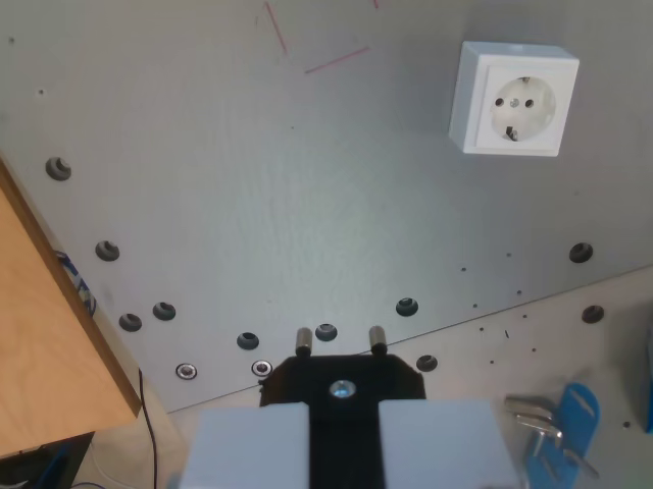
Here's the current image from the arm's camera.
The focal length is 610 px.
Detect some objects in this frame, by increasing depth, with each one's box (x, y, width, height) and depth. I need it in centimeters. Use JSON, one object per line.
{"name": "white power socket", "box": [449, 42, 131, 114], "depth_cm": 39.3}
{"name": "blue hex key holder", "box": [525, 383, 75, 106], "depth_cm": 53.2}
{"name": "wooden board", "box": [0, 160, 140, 294], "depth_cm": 54.0}

